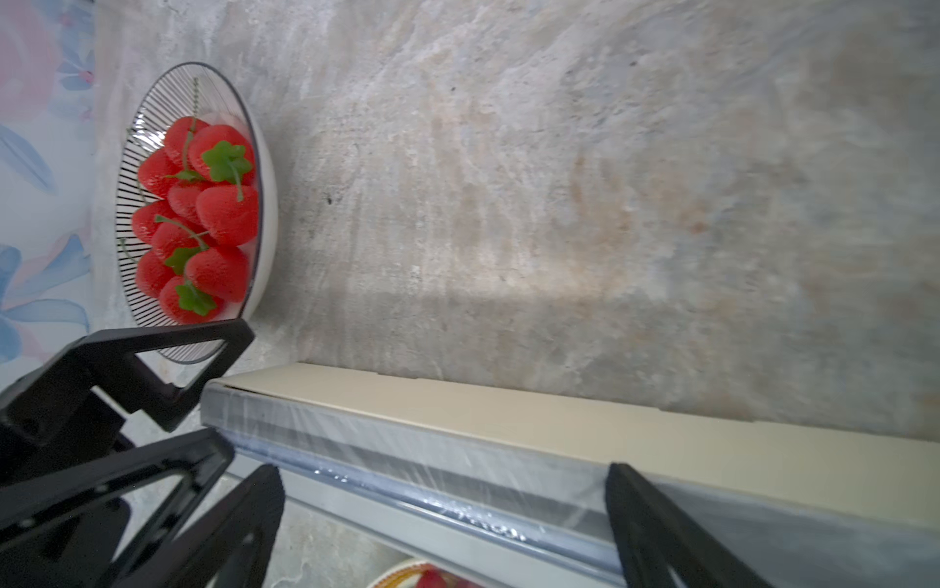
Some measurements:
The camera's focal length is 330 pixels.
Operator: fingertips to the plastic wrap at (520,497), forward component along the gripper's axis only?
Robot: around 7 mm
Operator: As seen by the hand camera, should the hand move up or down to line up on the plastic wrap?
Robot: down
Operator: lateral offset of the plastic wrap from the gripper fingers?
Robot: 23 mm right
